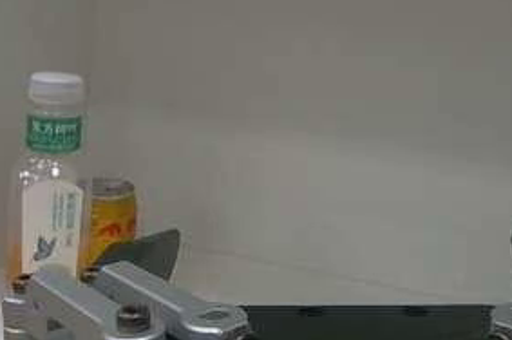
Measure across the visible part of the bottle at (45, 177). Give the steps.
Actual size ≈ 4.9 cm
Edges: (12, 176), (79, 178)
Apparent size = √((79 - 12)² + (178 - 176)²) = 67 px
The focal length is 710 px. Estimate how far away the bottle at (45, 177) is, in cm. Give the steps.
Distance = focal length × actual size / apparent size = 710 × 4.9 / 67 = 51.9 cm
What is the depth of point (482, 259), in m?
0.689
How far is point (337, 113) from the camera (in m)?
0.709
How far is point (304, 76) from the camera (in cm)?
71.4
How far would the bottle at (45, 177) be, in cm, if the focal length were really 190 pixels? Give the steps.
Distance = focal length × actual size / apparent size = 190 × 4.9 / 67 = 13.9 cm
